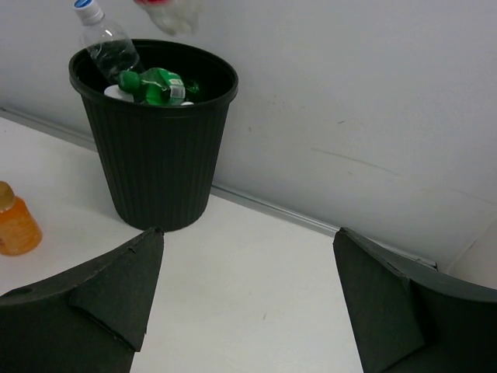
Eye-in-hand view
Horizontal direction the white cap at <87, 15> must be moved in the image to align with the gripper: right.
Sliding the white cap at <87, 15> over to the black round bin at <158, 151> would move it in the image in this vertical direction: down.
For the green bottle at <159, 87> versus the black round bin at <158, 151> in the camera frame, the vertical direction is up.
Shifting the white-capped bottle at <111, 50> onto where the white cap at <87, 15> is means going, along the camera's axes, 0.6 inches to the left, 1.1 inches up and 1.5 inches back.
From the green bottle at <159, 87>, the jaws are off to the right as seen in the photo.
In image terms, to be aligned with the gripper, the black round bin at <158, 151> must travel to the right.
